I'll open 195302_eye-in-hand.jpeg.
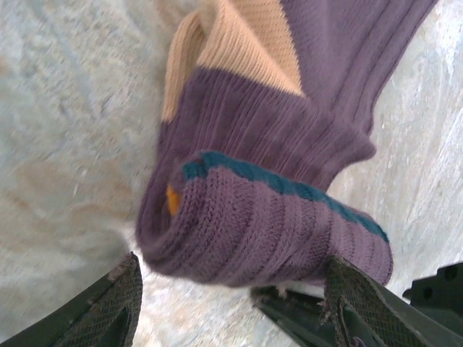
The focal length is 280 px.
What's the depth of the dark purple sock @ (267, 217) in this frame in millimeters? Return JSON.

{"estimate_mm": 81}

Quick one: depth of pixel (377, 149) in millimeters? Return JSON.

{"estimate_mm": 171}

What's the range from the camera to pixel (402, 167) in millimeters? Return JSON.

{"estimate_mm": 195}

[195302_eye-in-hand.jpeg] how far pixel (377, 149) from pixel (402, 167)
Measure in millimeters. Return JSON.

{"estimate_mm": 39}

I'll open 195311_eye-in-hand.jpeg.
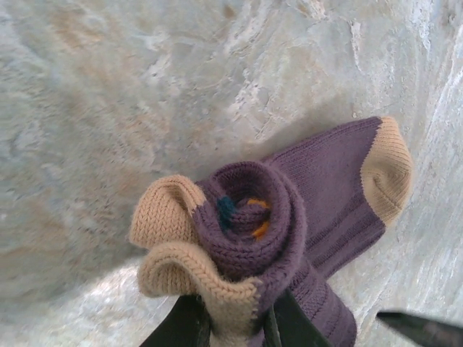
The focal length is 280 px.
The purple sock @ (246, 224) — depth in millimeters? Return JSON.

{"estimate_mm": 86}

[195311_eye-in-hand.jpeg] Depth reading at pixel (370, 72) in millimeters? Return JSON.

{"estimate_mm": 160}

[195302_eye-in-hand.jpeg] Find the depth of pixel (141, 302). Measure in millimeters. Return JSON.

{"estimate_mm": 95}

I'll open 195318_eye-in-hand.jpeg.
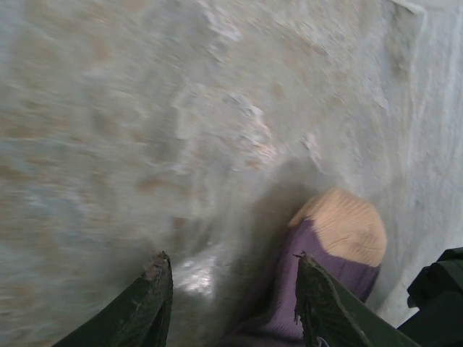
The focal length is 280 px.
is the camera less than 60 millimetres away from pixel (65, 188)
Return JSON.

{"estimate": false}

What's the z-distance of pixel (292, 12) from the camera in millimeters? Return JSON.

{"estimate_mm": 129}

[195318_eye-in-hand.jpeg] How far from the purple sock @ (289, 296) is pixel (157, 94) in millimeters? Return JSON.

{"estimate_mm": 94}

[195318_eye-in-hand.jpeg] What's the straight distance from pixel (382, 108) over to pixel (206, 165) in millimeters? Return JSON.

{"estimate_mm": 138}

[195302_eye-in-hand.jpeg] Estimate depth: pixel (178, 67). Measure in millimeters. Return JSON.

{"estimate_mm": 92}

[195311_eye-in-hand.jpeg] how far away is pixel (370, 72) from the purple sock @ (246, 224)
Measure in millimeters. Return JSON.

{"estimate_mm": 128}

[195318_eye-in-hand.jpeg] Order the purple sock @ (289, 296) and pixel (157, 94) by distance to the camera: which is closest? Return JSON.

{"estimate": "pixel (157, 94)"}

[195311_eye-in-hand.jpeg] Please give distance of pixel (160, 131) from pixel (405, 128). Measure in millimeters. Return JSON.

{"estimate_mm": 173}

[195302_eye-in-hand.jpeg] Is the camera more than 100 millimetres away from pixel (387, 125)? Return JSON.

{"estimate": true}

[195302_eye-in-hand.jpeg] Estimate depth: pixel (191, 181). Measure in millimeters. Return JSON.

{"estimate_mm": 75}

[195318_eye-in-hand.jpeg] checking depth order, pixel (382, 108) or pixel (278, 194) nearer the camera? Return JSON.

{"estimate": "pixel (278, 194)"}

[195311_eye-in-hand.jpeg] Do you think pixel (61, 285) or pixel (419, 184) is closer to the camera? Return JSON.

{"estimate": "pixel (61, 285)"}

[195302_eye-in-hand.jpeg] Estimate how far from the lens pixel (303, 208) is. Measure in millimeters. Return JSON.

{"estimate_mm": 89}

